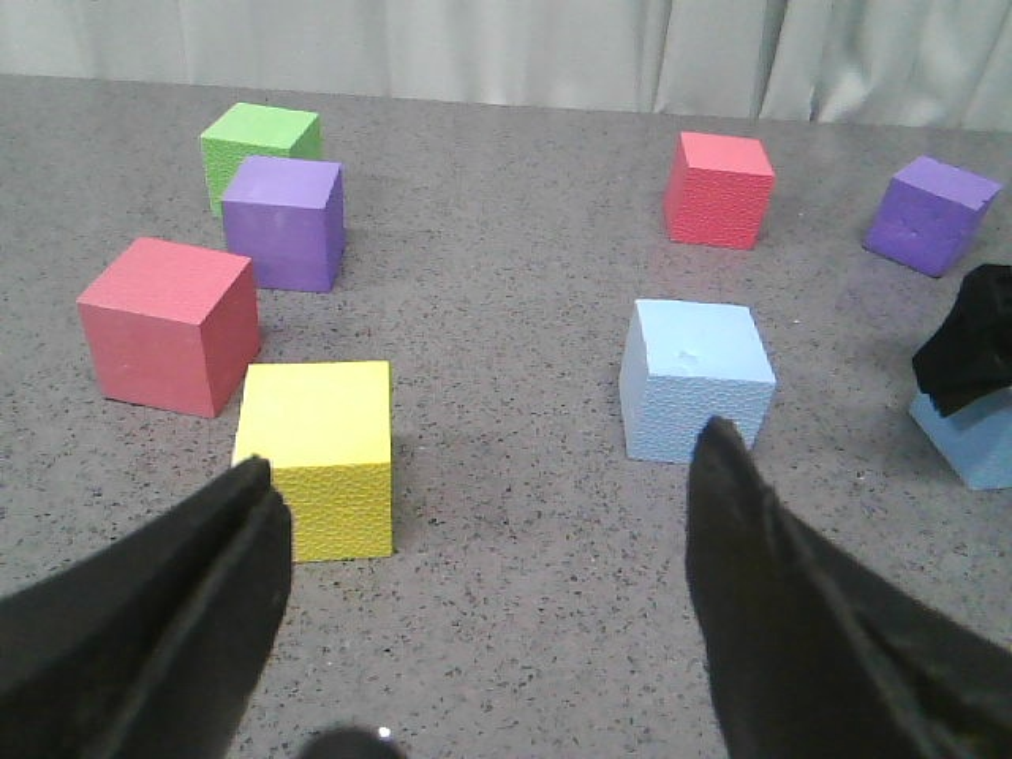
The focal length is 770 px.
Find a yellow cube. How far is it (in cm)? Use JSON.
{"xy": [310, 418], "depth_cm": 31.6}
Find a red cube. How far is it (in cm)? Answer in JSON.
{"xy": [169, 323], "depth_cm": 35.9}
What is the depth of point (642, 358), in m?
0.380
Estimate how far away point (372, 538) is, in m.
0.329
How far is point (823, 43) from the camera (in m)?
0.742
